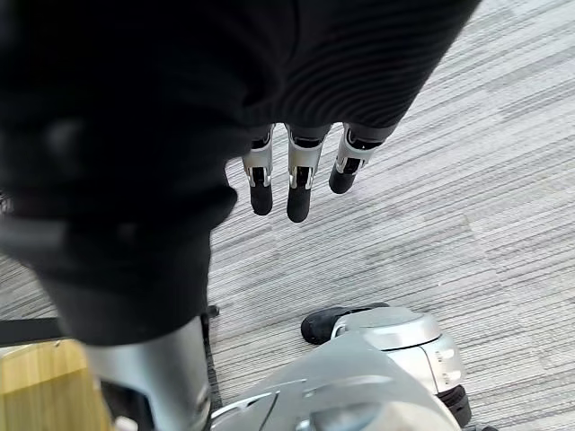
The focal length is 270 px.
What is the depth value of the spot at pixel x=271, y=301 in millimeters? A rough figure will do. Say it as you would aloud.
=> five hundred eighty-two millimetres
Identify whichever of the spot at pixel x=176, y=163 and the spot at pixel x=220, y=293 lies farther from the camera.
=> the spot at pixel x=220, y=293
distance from the spot at pixel x=544, y=404 to the spot at pixel x=176, y=163 in millimeters? A rough figure will do. Say it as you would aloud.
=> six hundred forty-seven millimetres
I'm trying to figure out if the spot at pixel x=526, y=124 or the spot at pixel x=61, y=377 is closer to the camera. Which?
=> the spot at pixel x=61, y=377
Not the pixel distance, the real one: how far is the spot at pixel x=526, y=124 from the spot at pixel x=220, y=293 in millimeters? A rough figure will do. Say it as you would aloud.
=> six hundred ninety-six millimetres
